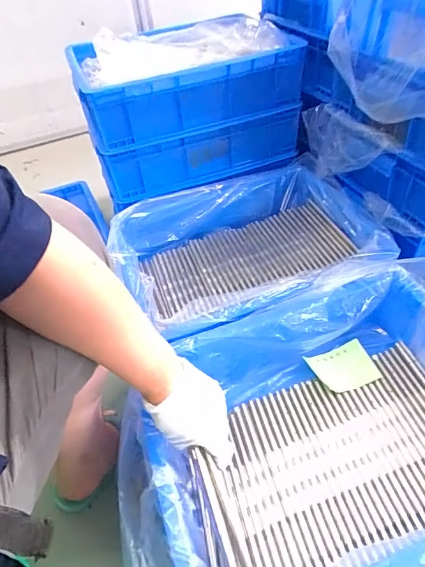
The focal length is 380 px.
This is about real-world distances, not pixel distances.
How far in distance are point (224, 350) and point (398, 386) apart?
0.809ft

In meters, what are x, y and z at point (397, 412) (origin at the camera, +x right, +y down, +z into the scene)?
(0.244, 0.170, 0.497)

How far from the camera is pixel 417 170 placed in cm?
56.8

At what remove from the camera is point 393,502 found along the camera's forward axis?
0.430 meters

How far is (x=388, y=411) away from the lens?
500mm

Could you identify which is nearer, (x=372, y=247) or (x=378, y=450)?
(x=378, y=450)

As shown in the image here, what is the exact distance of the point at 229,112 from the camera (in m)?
0.709

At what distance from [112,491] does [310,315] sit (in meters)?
0.403

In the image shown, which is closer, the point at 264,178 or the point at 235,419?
the point at 235,419

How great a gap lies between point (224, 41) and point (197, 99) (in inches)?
6.08

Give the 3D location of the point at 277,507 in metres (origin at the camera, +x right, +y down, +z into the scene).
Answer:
(0.076, 0.260, 0.436)

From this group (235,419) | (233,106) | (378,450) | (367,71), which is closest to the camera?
(378,450)

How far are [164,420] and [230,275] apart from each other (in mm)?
312

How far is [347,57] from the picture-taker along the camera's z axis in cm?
58.9

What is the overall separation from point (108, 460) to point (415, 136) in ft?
2.181

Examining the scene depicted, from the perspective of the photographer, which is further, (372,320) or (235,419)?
(372,320)

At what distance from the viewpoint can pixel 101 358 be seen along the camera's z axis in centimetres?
34.7

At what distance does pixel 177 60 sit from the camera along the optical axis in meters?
0.777

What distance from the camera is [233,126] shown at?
728 millimetres

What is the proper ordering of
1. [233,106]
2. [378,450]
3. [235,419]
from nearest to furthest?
[378,450] → [235,419] → [233,106]

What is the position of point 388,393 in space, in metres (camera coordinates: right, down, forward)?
(0.242, 0.150, 0.516)

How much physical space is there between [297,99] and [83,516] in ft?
2.642

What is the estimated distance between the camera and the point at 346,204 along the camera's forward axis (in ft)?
2.220
